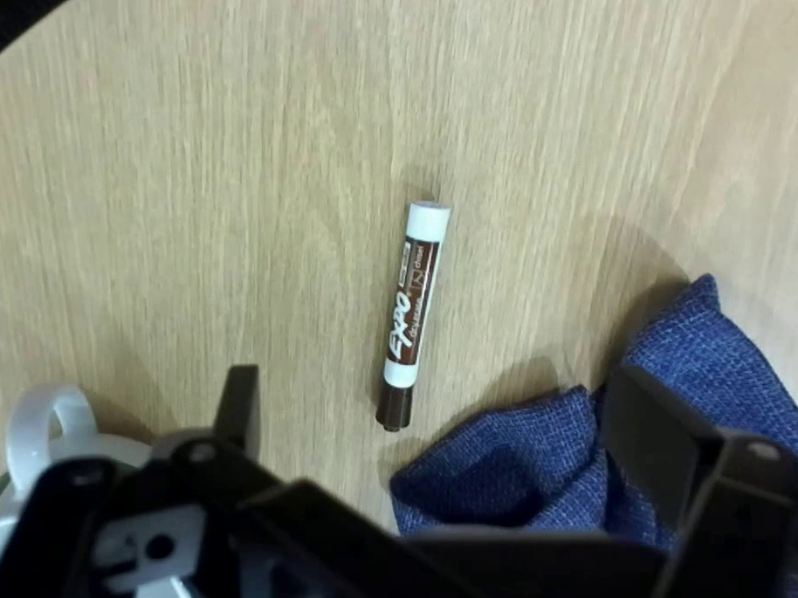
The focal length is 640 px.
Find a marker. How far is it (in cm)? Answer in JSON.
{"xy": [413, 305], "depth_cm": 30.0}
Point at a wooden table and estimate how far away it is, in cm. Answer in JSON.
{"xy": [140, 218], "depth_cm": 30.0}
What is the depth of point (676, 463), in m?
0.129
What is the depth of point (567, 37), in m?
0.276
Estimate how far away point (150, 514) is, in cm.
11.1
